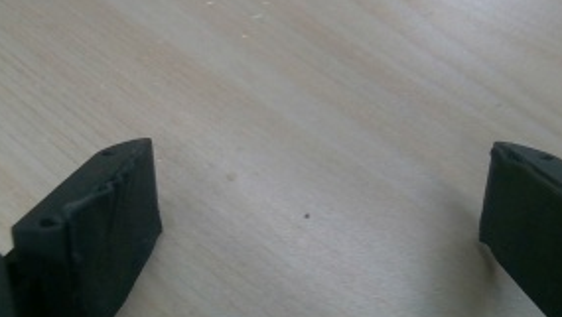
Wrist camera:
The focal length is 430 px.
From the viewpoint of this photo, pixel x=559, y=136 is 0.12 meters away.
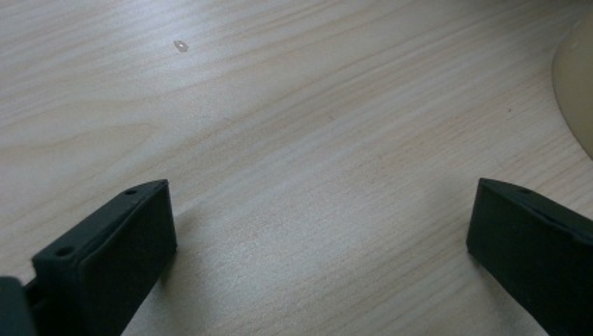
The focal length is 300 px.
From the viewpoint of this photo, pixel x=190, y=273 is 0.12 meters away.
